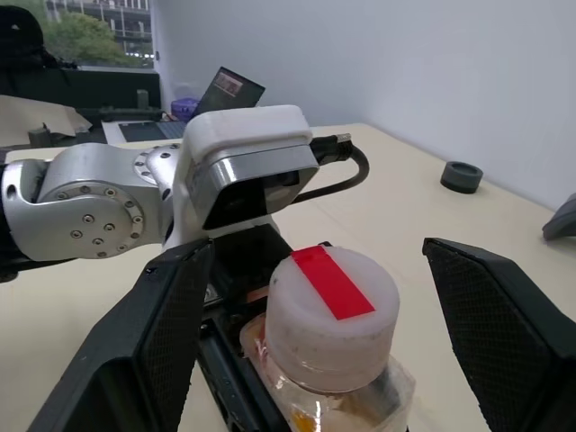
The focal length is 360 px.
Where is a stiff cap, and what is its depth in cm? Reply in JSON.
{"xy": [333, 307], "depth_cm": 9.3}
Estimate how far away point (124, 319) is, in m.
0.06
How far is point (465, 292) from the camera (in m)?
0.08
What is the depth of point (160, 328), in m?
0.07
